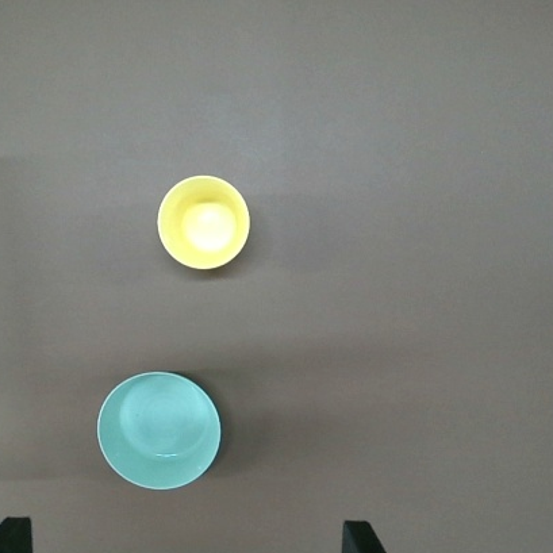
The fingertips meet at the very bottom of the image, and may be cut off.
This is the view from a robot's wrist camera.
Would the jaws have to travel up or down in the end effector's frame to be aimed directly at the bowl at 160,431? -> down
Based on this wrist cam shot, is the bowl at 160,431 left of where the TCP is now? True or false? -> True
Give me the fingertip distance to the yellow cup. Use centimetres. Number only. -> 37.3
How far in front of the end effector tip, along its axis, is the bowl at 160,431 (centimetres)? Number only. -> 38.1
